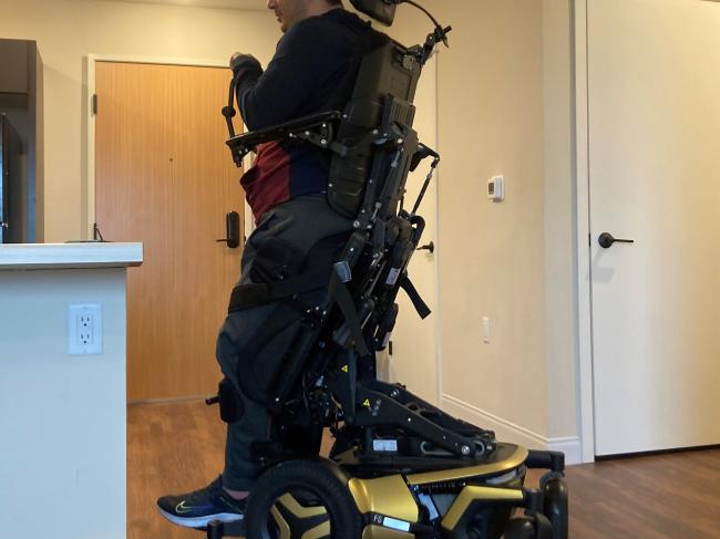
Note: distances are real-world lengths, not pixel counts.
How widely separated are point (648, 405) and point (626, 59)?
1437 mm

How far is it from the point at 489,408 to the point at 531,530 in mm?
1838

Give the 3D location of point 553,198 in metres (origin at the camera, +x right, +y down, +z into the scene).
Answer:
(0.77, -0.28, 3.24)

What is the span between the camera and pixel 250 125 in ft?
7.20

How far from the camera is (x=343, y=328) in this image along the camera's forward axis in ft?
6.65

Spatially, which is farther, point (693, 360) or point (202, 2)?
point (202, 2)

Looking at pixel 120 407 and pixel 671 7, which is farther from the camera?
pixel 671 7

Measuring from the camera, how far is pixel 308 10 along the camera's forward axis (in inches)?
92.4

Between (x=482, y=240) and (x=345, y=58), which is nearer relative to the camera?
(x=345, y=58)

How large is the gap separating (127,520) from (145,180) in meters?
2.78

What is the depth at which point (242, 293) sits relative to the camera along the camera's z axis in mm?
2150

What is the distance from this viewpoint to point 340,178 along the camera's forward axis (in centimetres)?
206

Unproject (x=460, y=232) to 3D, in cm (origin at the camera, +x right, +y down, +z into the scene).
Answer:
(50, -18, 406)

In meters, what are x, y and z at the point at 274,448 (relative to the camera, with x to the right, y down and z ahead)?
(-0.22, 0.46, 2.16)

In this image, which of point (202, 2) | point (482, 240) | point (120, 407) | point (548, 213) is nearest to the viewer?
point (120, 407)

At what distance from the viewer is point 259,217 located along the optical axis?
7.47 ft

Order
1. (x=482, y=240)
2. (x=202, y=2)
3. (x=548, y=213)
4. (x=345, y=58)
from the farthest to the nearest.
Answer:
(x=202, y=2), (x=482, y=240), (x=548, y=213), (x=345, y=58)

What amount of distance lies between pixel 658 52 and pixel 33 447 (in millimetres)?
2795

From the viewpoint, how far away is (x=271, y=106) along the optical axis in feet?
7.03

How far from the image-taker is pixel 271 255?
6.91 feet

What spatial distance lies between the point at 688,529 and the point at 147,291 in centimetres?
353

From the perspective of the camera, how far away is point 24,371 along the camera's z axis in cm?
175

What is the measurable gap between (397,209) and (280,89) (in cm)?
43
